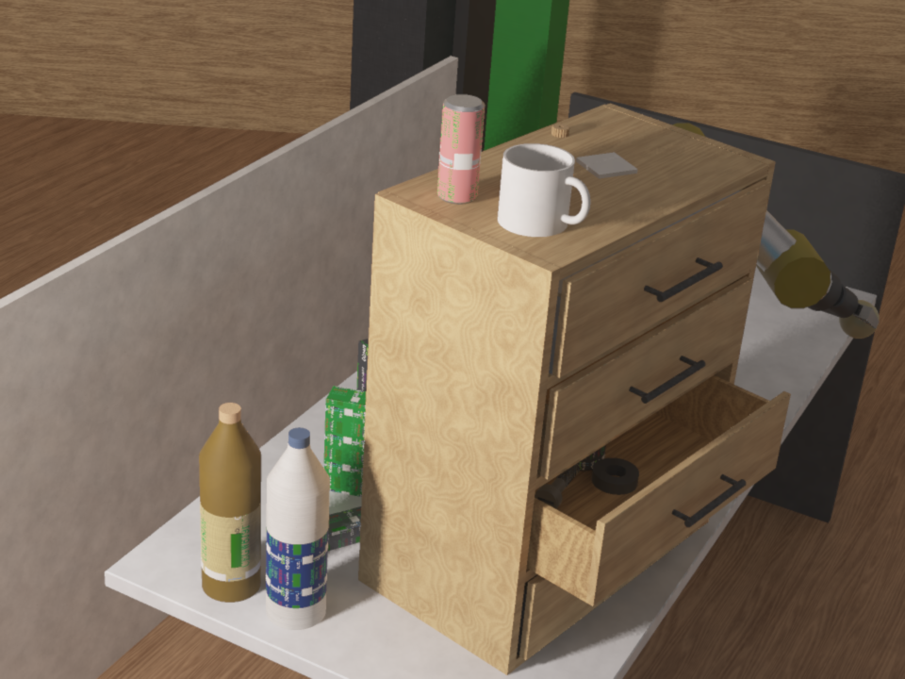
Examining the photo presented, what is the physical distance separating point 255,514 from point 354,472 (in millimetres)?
311

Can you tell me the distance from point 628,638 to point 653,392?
0.40 m

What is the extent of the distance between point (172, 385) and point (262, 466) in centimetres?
40.8

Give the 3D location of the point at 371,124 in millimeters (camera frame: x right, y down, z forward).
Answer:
(-174, -462, 3249)

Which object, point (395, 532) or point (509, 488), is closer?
point (509, 488)

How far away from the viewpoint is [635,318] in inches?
78.48

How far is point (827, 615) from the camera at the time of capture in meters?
3.24

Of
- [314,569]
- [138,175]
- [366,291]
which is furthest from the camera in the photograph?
[138,175]

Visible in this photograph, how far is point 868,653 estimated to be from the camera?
313.8 cm

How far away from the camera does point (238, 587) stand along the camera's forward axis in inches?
87.14

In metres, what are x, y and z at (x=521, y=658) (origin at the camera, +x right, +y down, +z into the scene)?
(0.098, 0.453, 2.144)

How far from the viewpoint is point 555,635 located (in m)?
2.17

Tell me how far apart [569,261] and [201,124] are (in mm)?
3743

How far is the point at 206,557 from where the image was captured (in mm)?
2199

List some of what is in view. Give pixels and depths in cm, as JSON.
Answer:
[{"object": "bolt", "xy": [556, 488], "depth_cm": 216.6}]

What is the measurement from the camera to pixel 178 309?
2.80m

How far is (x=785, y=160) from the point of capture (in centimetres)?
321.1

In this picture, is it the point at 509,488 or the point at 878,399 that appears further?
the point at 878,399
